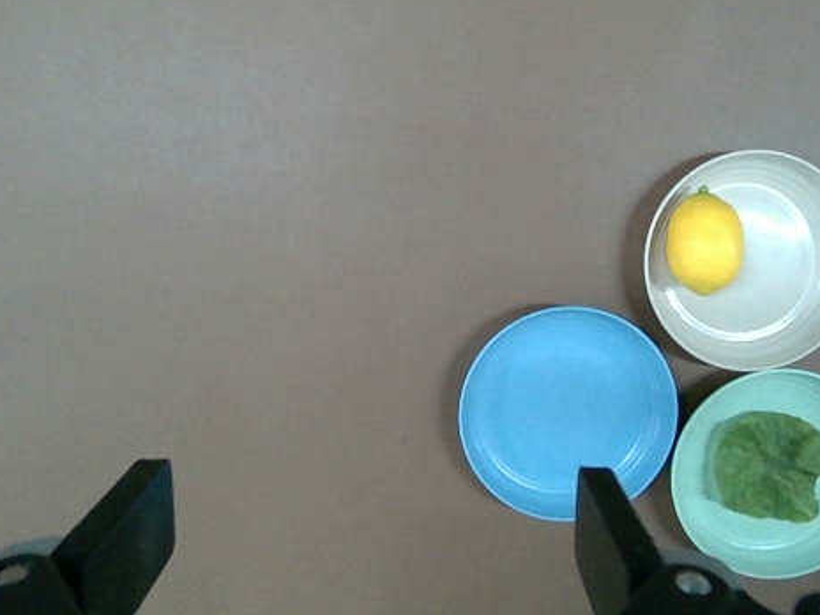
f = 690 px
**Question:** In a Cartesian frame with y pointing up over the image, would subtracting the y of the lettuce from the y of the lemon give a positive or negative number?
**Answer:** positive

**Question:** To move the lemon toward the middle of the image, do I slide it left or right?
**Answer:** left

